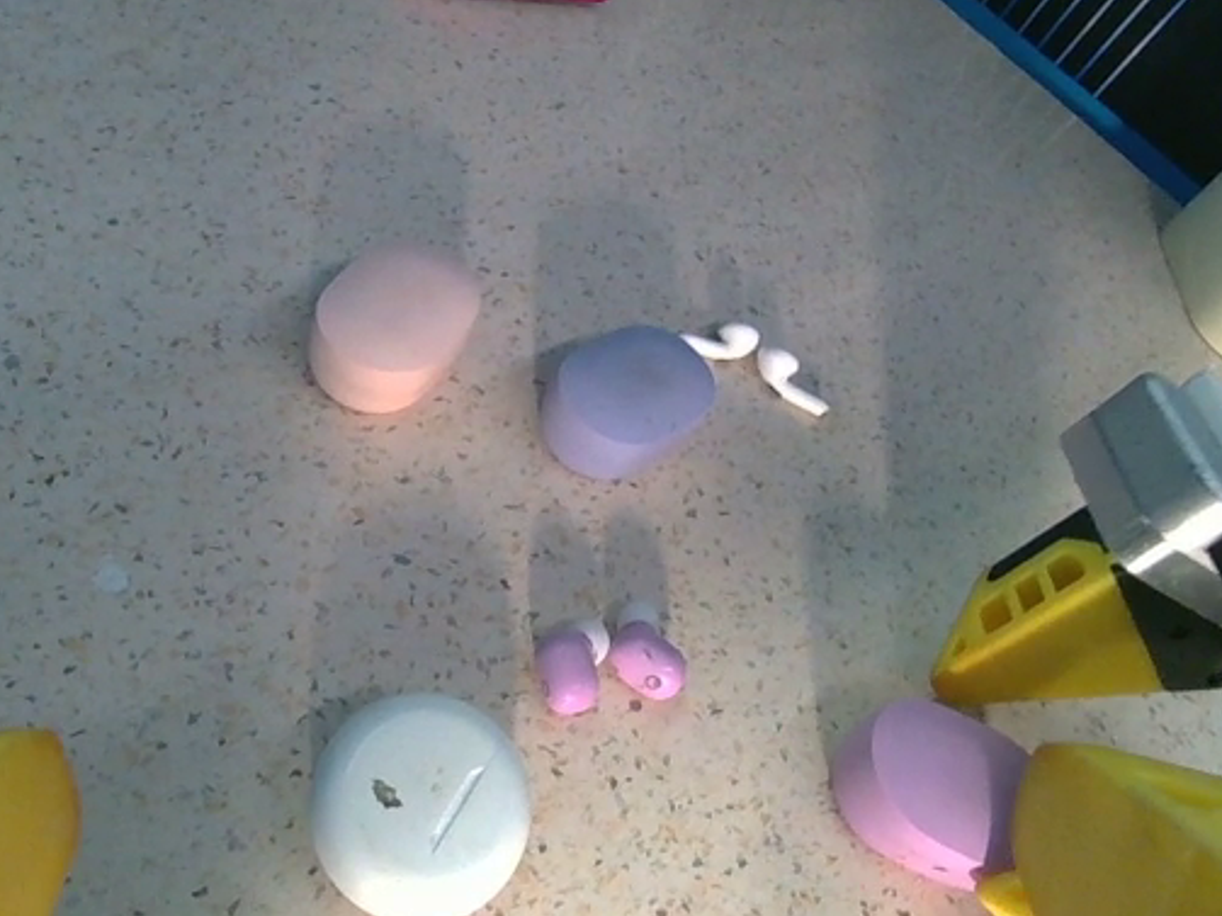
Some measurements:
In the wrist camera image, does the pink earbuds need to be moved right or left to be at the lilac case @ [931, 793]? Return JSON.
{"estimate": "right"}
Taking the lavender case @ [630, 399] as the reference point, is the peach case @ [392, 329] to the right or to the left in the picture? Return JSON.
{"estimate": "left"}
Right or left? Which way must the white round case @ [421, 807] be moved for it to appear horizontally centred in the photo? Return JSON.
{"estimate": "right"}
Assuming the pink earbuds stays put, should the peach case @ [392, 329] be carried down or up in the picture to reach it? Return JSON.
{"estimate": "down"}
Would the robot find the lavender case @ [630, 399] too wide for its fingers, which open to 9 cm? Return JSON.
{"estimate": false}
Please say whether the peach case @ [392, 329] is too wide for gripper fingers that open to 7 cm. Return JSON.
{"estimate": false}
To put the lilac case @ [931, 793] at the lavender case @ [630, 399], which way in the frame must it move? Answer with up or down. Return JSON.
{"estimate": "up"}
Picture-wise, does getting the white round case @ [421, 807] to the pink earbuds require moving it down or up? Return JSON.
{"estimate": "up"}
